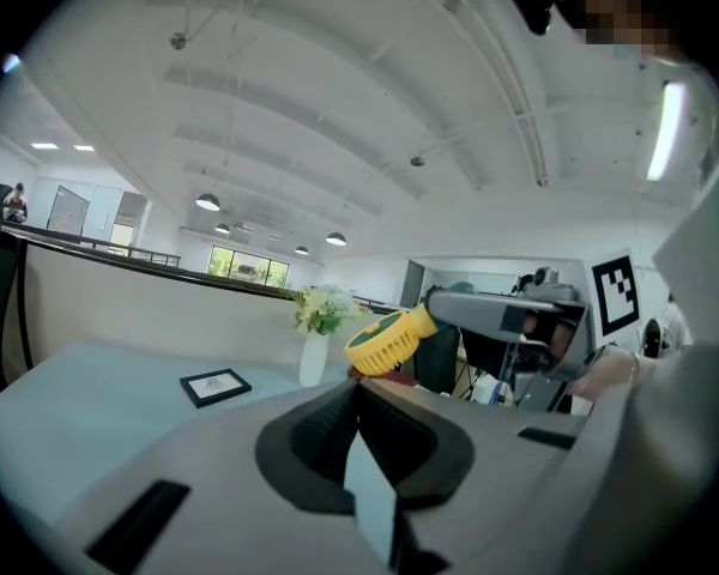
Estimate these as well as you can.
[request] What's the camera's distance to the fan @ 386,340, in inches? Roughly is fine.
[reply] 6 inches
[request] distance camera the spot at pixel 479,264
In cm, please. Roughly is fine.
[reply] 403 centimeters
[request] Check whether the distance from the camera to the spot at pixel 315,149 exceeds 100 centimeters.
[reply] yes
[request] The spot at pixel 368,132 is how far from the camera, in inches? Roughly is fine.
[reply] 98 inches
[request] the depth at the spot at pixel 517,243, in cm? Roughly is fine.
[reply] 238 centimeters
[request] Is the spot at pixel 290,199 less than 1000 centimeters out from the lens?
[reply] yes
